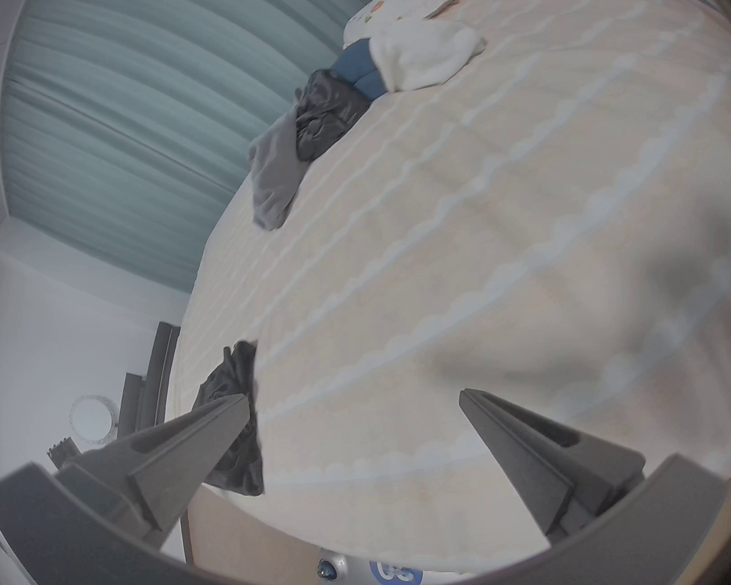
please estimate depth for pixel <203, 267>
Give it in mm.

1145 mm.

Compare pixel <359, 145> with pixel <453, 410>: which one is closer to the camera?

Pixel <453, 410>.

From pixel <453, 225>, how far is pixel <203, 267> (mm)?

1399 mm.

How far back from the lens is pixel <135, 242> (mm)?

1593 mm.

Depth-wise, pixel <544, 341> or pixel <321, 452>: which comes first?

Pixel <544, 341>.

What depth would a depth sensor at the camera report for pixel <453, 225> (mm)?

166 mm.

Distance of pixel <135, 242> relative to pixel <321, 452> (mm)?

2684 mm.

